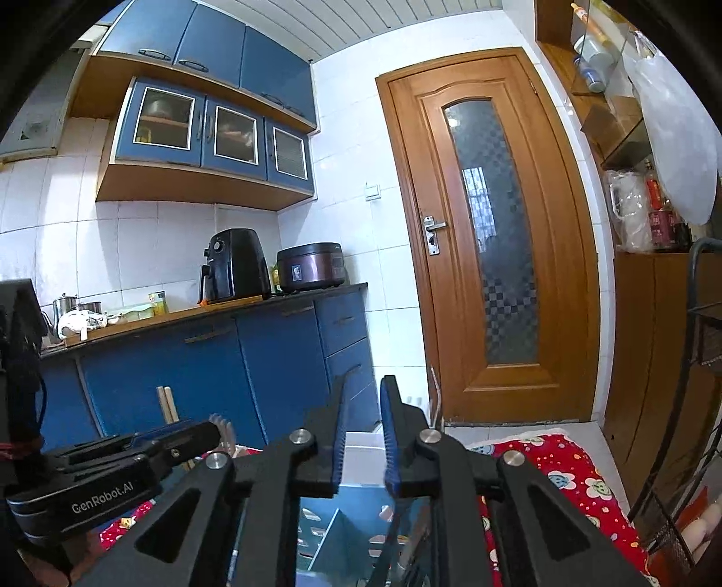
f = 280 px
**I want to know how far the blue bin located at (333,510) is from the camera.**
139 millimeters

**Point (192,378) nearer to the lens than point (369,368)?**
yes

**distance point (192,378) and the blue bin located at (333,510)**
609 millimeters

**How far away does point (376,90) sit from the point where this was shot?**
1171 millimeters

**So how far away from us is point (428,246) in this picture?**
1224 millimeters

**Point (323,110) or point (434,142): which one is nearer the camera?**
point (434,142)

